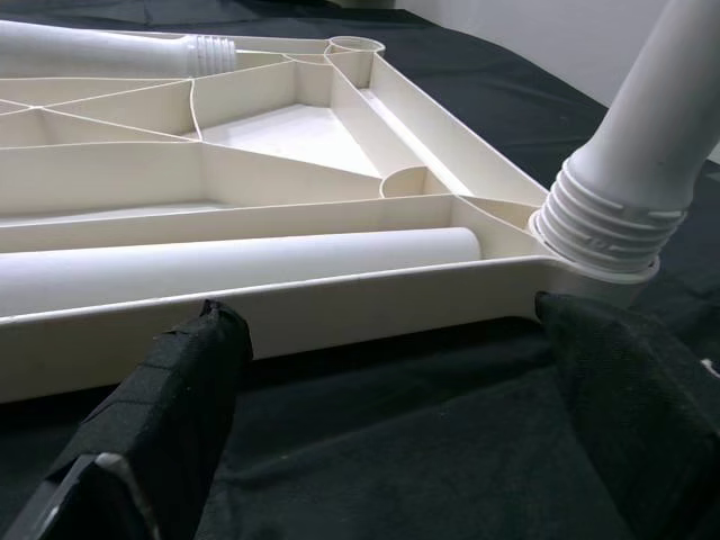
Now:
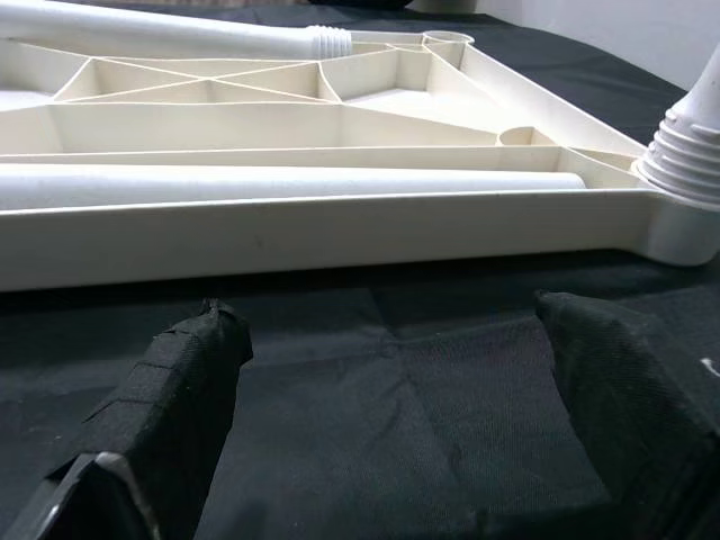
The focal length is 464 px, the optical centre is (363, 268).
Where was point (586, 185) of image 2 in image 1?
[480, 243]
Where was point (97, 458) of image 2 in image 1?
on the gripper
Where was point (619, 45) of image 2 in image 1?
[533, 50]
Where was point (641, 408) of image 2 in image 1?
on the gripper
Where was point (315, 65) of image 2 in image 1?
[188, 84]
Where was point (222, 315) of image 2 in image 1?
on the gripper
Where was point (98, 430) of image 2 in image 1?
on the gripper
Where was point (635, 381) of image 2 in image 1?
on the gripper
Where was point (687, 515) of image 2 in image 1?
on the gripper
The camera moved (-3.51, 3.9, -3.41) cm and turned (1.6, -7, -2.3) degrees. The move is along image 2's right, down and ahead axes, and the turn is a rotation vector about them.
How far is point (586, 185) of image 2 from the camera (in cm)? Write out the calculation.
Match in image 1: (480, 243)
Lens distortion: small
Corrected for the turn = (480, 243) rotated by (-1.6, 7, 2.3) degrees = (543, 261)
Shift in y = 261 - 185 = 76 px
Pixels from centre = 261 - 268 = -7 px
Depth = (focal length * move down - pixels from centre * move ahead) / shift = (464 * 3.9 - (-7) * (-3.41)) / 76 = (1809.6 - 23.87) / 76 = 1785.73 / 76 = 23.5 cm
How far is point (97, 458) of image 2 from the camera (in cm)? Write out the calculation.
Match in image 1: it moves with the camera, so can't triangulate
Depth ~ 5.7 cm
